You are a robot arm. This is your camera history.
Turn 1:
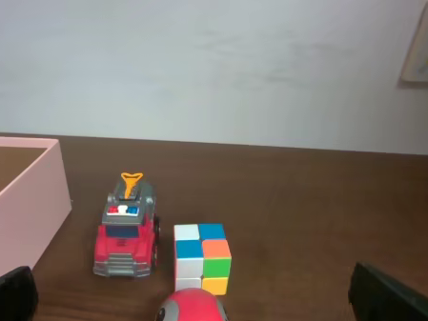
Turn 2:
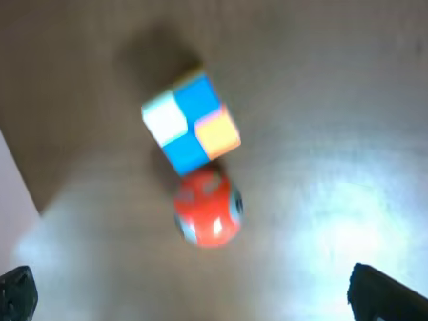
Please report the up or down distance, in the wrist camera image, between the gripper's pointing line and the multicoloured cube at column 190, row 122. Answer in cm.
1.5 cm up
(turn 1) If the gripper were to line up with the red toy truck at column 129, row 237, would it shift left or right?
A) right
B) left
B
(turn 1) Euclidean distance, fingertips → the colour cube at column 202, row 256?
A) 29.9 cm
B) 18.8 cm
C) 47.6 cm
B
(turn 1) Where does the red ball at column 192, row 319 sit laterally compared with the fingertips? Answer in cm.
0.5 cm right
